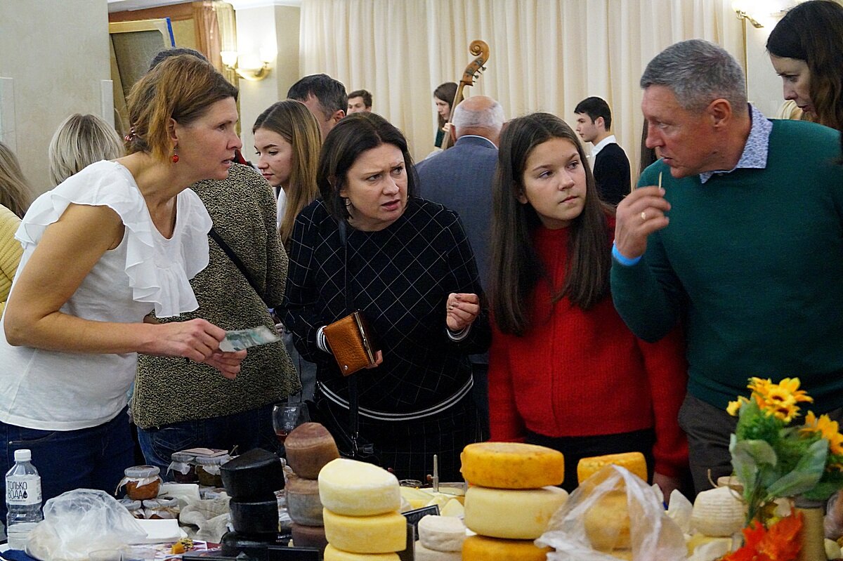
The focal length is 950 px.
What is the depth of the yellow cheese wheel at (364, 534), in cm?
141.2
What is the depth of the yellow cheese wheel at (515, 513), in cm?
138.4
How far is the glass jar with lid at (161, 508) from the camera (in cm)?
199.3
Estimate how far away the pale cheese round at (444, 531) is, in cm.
151.1
